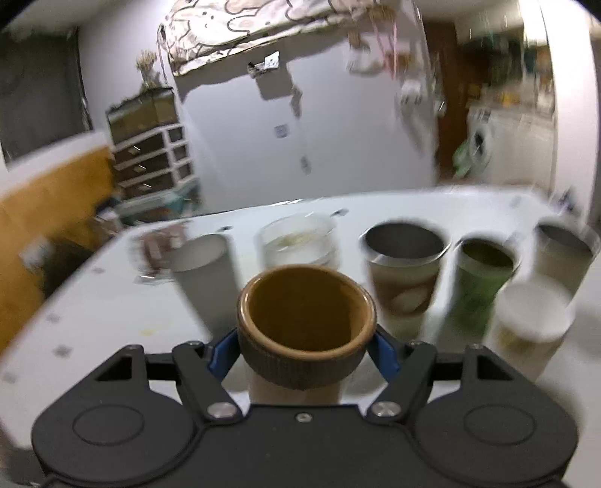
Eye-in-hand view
### Shifting the white paper cup located at (533, 315) which way, right or left in the camera view, would widen the horizontal gap between it and the beige cup located at (409, 249)?
right

### If a visual-servo error is the white paper cup located at (533, 315)'s pixel position minus the beige cup located at (409, 249)'s, does the x part of that error point right or left?
right

### If the two objects were slid sideways until they lined up along the camera's line of sight, which would block the other from view, the white paper cup located at (533, 315) or the beige cup located at (409, 249)?
the white paper cup

### Comparing closeness to the camera, which of these claims is accurate: the beige cup located at (409, 249) is nearer or the white paper cup located at (533, 315) is nearer?
the white paper cup is nearer

